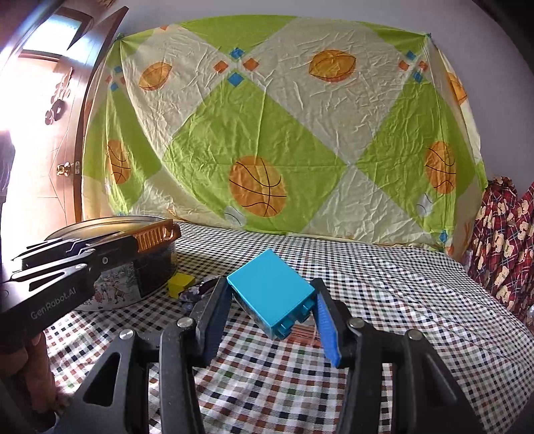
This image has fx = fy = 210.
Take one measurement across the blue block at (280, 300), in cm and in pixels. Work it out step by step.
Real span ≈ 4.3 cm
Edges: (247, 262), (299, 322)
Apparent span = √((299 - 247)² + (322 - 262)²) = 79 px
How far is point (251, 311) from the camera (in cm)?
9.9
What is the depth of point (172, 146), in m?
0.519
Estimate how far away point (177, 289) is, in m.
0.235
